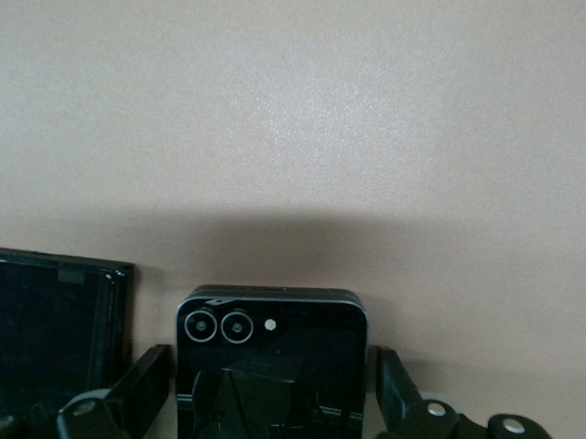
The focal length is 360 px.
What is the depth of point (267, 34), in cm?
13.1
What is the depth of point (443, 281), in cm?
14.2
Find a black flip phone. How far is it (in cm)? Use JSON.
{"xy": [271, 358], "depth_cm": 12.9}
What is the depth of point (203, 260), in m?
0.141
